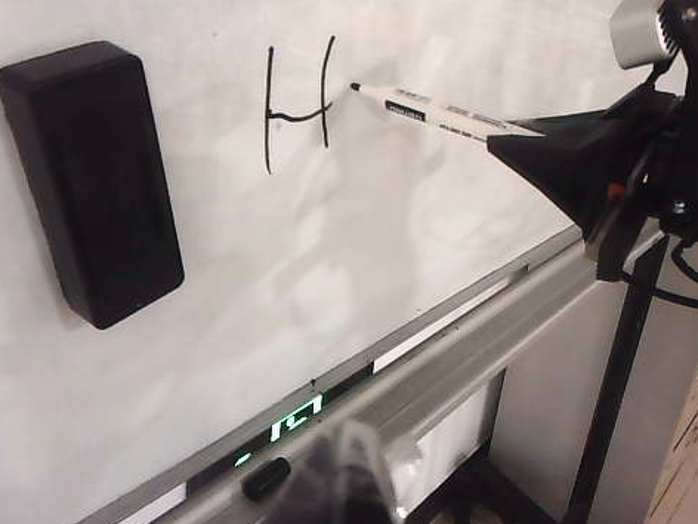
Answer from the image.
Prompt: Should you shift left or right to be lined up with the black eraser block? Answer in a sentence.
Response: With the gripper as reference, the black eraser block sits to the left.

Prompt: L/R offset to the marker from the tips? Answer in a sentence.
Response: Measured sideways from the fingers, the position of the marker is 22mm right.

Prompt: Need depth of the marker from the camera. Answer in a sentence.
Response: Along the camera's viewing axis, the marker is 409mm out.

